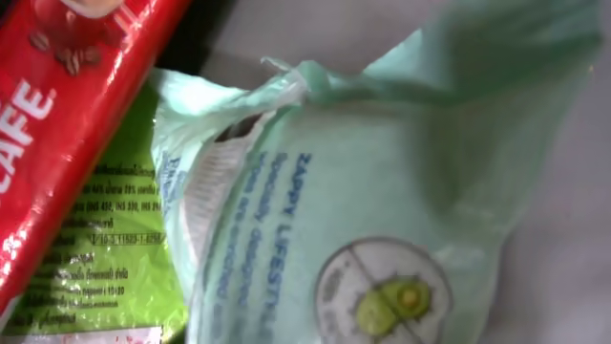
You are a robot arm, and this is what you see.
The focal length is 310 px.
Find the distance between the surface at [596, 320] and the camera. Use a full sentence. Answer: From the viewpoint of this photo, the surface at [596, 320] is 98 mm away.
Find the distance between the surface at [263, 269] and the camera. Use a full sentence. Answer: From the viewpoint of this photo, the surface at [263, 269] is 55 mm away.
Find the distance between the surface at [153, 211] and the camera. Use a full sentence. Answer: From the viewpoint of this photo, the surface at [153, 211] is 109 mm away.
Find the distance between the surface at [498, 304] and the camera. Use a full sentence. Answer: From the viewpoint of this photo, the surface at [498, 304] is 100 mm away.
Find the distance between the surface at [535, 331] and the camera. Use a full sentence. Answer: From the viewpoint of this photo, the surface at [535, 331] is 101 mm away.
Find the distance between the surface at [558, 209] and the camera. Use a full sentence. Answer: From the viewpoint of this photo, the surface at [558, 209] is 91 mm away.
